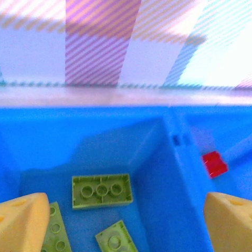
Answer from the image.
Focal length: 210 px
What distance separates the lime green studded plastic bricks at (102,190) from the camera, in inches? The distance from the camera to the lime green studded plastic bricks at (102,190) is 9 in.
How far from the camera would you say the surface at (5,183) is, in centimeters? The camera sees the surface at (5,183) at a depth of 17 cm.
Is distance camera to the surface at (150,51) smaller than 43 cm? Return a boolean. True
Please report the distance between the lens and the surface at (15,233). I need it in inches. Seen from the camera, the surface at (15,233) lies at a depth of 3 in.
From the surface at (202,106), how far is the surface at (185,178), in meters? The Euclidean distance from the surface at (202,106) to the surface at (185,178) measures 0.08 m.
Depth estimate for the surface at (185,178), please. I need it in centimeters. The distance from the camera to the surface at (185,178) is 16 cm.
